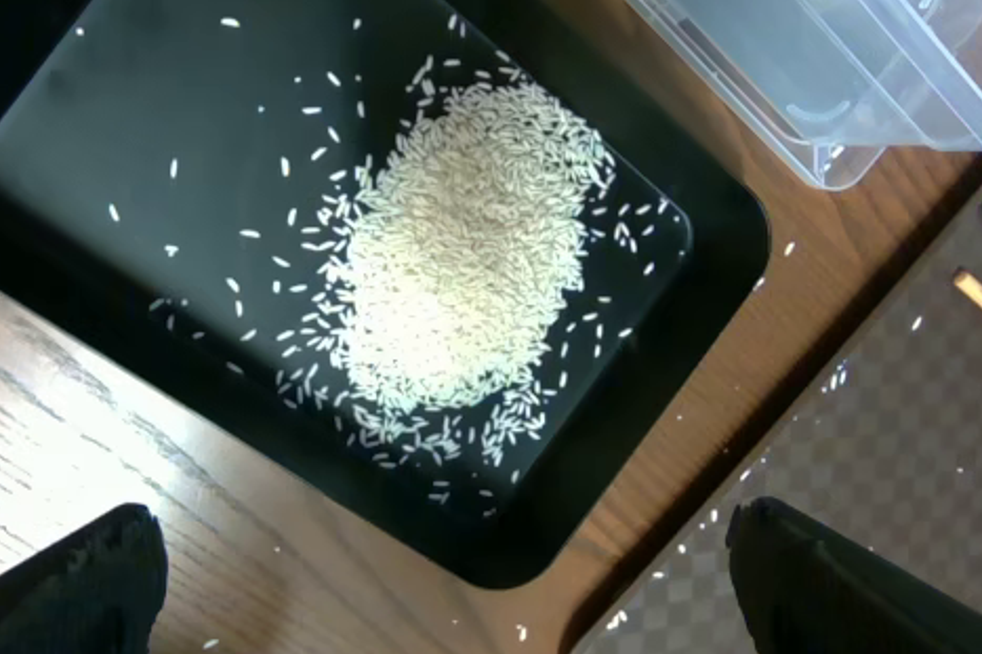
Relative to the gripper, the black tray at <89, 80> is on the left.
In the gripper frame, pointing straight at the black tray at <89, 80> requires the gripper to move up.
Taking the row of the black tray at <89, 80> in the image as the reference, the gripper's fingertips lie below it.
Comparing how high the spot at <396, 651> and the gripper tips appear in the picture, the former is lower.
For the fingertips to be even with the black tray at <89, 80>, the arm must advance 7.3 in.
